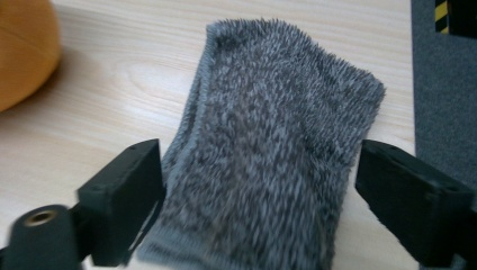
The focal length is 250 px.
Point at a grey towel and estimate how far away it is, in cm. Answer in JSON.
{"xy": [270, 135], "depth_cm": 11.4}
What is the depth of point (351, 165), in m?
0.139
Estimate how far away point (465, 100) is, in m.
0.908
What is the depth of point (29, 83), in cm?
15.9
